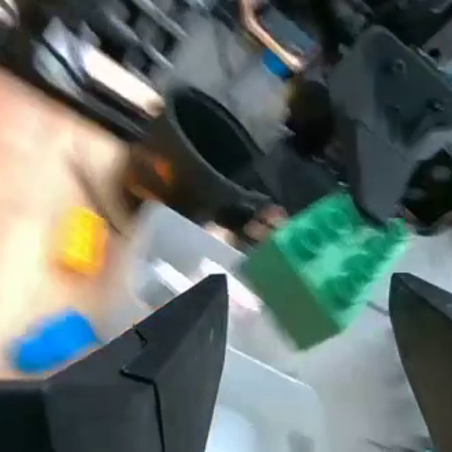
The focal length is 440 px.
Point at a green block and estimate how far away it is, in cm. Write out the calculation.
Pixel: (310, 271)
Endpoints: (293, 217), (365, 301)
Size in pixels = sqrt((365 - 293)^2 + (301 - 217)^2) = 111 px
Real size: about 3.1 cm
Depth = focal length * real size / size in pixels = 440 * 3.1 / 111 = 12.3 cm
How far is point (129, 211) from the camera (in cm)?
54.2
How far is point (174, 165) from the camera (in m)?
0.48
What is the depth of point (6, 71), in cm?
52.9
